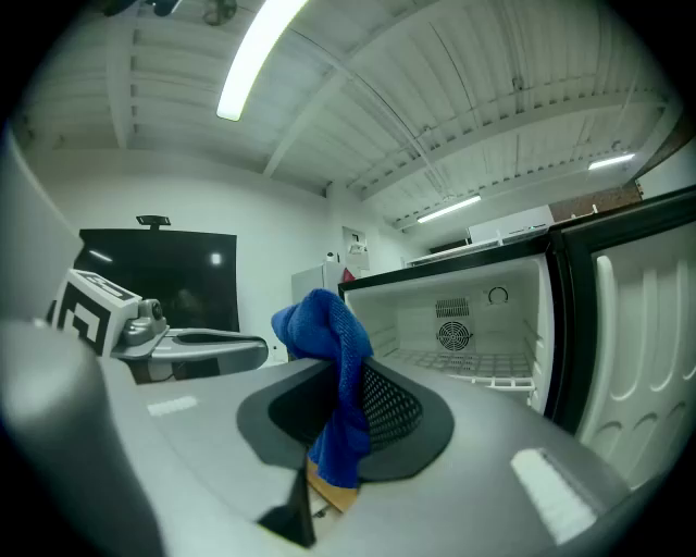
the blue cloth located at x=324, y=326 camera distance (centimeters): 10
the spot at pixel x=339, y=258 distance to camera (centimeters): 208
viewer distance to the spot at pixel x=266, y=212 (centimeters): 166
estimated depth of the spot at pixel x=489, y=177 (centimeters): 209
